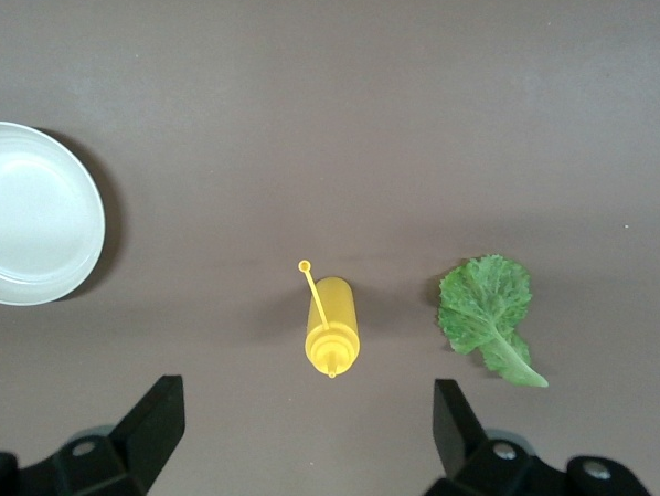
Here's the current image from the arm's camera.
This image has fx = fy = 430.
Cropping steadily from the right border, which object starts losing pixels first: the lettuce near (486, 296) or the yellow squeeze bottle near (331, 330)? -> The lettuce
To set a cup at the far right of the pair in the image, next to which object should it go, the lettuce near (486, 296) or the yellow squeeze bottle near (331, 330)? -> The lettuce
